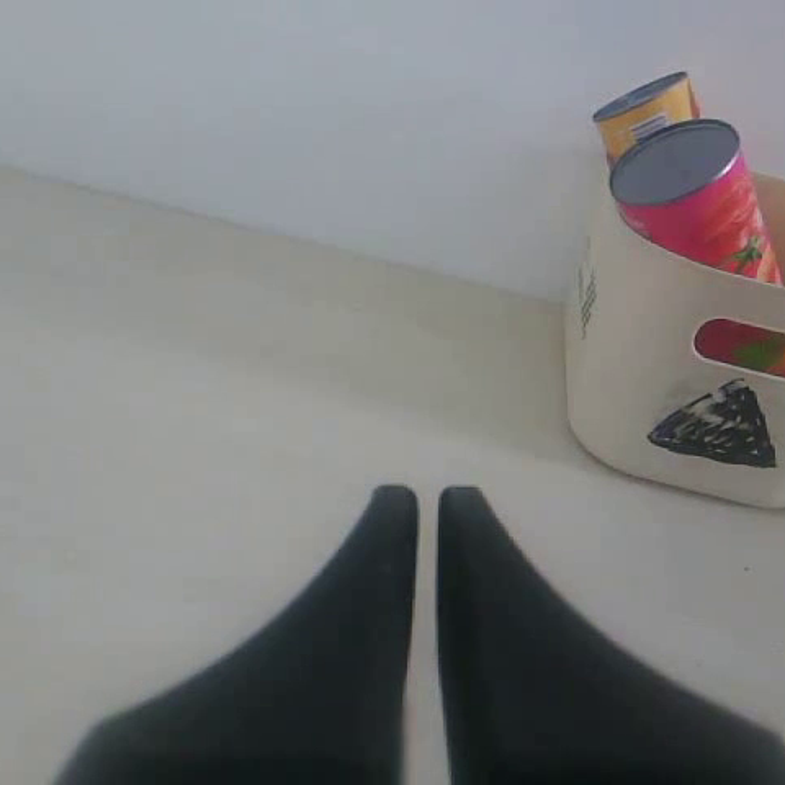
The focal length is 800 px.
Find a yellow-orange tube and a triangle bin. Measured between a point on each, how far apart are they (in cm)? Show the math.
Yellow-orange tube: pixel (641, 112), depth ≈ 44.3 cm
Triangle bin: pixel (738, 393), depth ≈ 40.8 cm
Difference in the image plane ≈ 15.8 cm
Depth difference = 44.3 − 40.8 = 3.5 cm
Distance = √(difference in the image plane² + depth difference²) = √(15.8² + 3.5²) = 16.2 cm
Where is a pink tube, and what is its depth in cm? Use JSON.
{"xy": [705, 198], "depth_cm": 37.5}
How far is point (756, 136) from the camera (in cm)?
57.5
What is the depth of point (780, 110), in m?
0.562
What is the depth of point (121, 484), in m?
0.388
